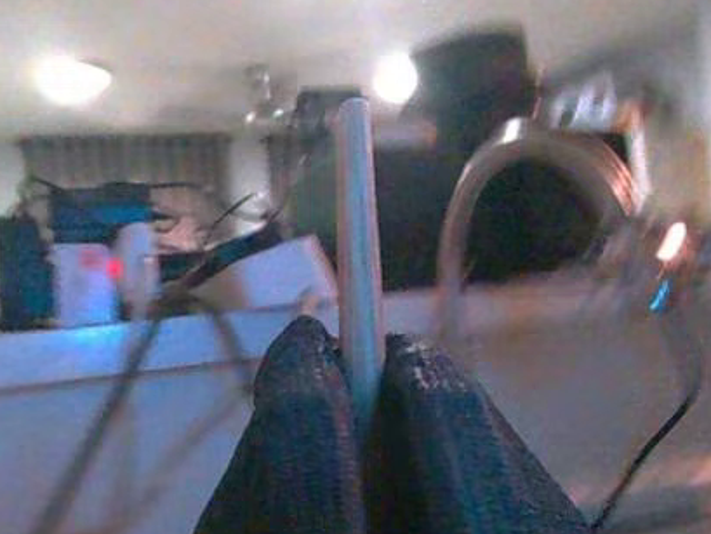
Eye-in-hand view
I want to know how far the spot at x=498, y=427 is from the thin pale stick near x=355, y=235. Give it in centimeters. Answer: It's about 3.6 cm.
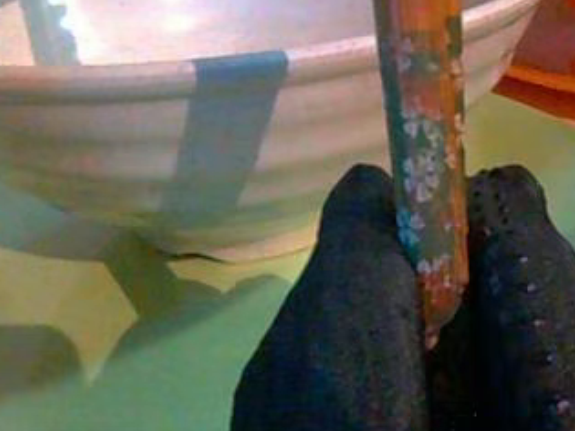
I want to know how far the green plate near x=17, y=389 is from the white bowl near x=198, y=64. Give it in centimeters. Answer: It's about 8.7 cm.
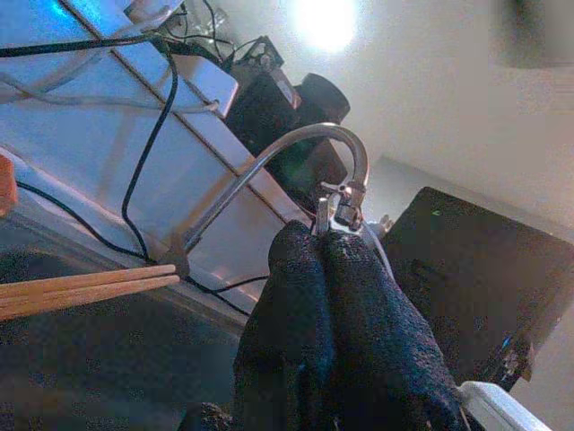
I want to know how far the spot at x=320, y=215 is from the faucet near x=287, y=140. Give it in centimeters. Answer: It's about 44.0 cm.
